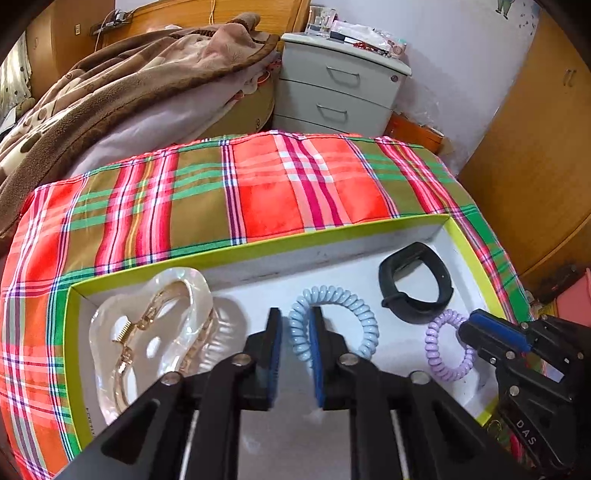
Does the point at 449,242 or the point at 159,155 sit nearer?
the point at 449,242

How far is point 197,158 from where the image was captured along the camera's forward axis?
0.635 ft

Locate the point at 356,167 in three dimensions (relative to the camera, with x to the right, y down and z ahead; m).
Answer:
(0.060, -0.072, 0.217)

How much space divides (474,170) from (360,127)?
2.561ft

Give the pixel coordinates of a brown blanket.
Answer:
(127,80)

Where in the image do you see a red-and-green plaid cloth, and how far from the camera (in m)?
(260, 184), 0.179 m

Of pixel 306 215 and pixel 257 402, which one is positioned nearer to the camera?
pixel 257 402

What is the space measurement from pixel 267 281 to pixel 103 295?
104mm

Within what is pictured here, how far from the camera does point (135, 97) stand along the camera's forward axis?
0.285 meters

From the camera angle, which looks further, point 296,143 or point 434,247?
point 296,143

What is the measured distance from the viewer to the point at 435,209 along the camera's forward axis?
8.49 inches

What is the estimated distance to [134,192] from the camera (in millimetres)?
165

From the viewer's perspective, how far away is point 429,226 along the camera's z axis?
0.549 feet

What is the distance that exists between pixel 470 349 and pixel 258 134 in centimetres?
27.2

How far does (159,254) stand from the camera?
13.7cm

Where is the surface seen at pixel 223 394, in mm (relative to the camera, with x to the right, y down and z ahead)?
(-21, 46, 56)

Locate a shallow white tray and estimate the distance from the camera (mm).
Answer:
(373, 225), 144 mm

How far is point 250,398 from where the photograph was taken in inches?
2.37

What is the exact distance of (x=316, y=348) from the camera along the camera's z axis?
85 millimetres

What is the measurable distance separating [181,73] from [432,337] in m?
0.583
